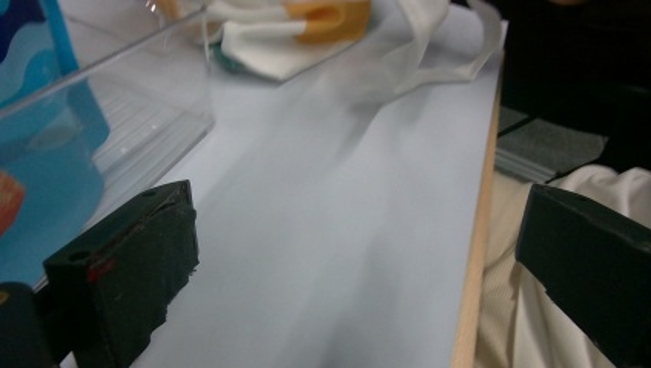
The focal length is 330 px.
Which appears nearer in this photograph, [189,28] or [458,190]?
[189,28]

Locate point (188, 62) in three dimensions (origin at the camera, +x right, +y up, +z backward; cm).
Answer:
(-7.4, 6.6, -17.8)

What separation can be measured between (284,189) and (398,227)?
7.1cm

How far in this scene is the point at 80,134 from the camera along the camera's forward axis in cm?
13.8

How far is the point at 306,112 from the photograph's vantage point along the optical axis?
0.252 m

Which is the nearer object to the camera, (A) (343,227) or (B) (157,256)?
(B) (157,256)

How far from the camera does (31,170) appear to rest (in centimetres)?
12.3

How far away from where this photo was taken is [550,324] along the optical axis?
205 millimetres

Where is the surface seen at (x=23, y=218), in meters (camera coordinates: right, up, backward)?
(-0.118, -0.013, -0.129)

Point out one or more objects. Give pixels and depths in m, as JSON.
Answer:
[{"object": "bag", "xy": [292, 29], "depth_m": 0.257}, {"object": "blue pouch", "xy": [37, 154], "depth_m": 0.123}, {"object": "bare sheet", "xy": [330, 230], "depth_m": 0.188}]

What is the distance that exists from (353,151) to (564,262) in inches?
6.58

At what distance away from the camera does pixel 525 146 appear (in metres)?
1.310

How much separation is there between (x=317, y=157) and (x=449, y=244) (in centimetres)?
9.9

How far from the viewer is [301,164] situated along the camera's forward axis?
0.711ft

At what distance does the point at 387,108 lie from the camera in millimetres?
272

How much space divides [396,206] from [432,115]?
10.7 centimetres

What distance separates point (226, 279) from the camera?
16.1 cm

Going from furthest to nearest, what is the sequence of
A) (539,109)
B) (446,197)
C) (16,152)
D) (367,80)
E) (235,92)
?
(539,109) → (367,80) → (235,92) → (446,197) → (16,152)
